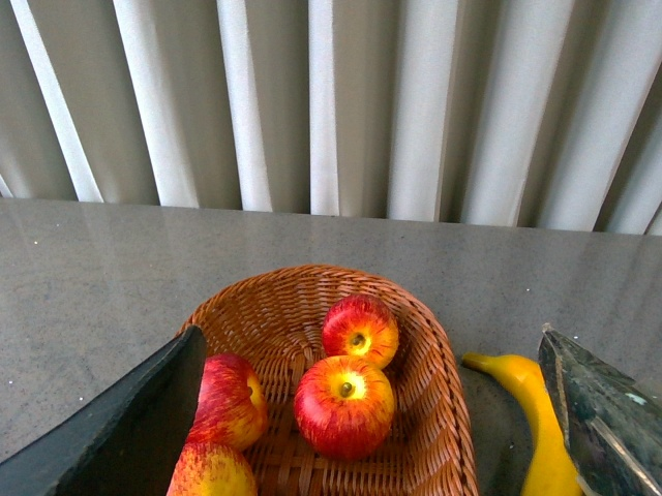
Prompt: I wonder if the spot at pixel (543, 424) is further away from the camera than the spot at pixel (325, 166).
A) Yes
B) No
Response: B) No

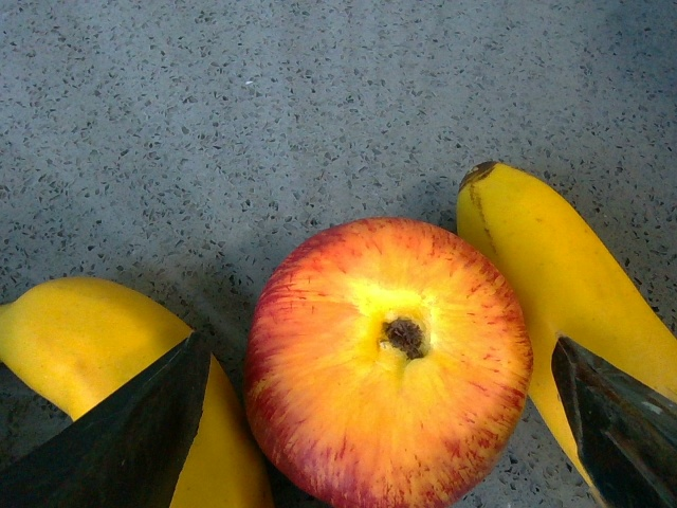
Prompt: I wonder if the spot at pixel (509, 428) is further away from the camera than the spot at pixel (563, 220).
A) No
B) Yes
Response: A) No

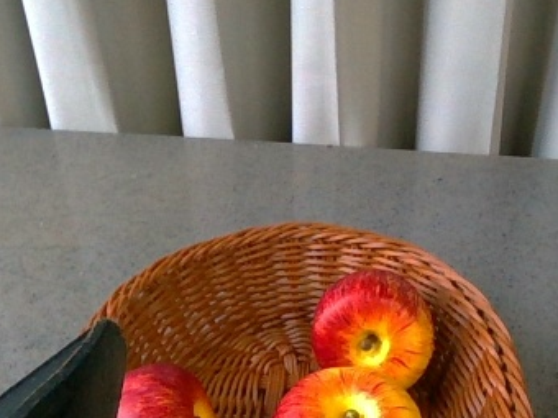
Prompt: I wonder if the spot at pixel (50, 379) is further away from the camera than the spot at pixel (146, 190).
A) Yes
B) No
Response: B) No

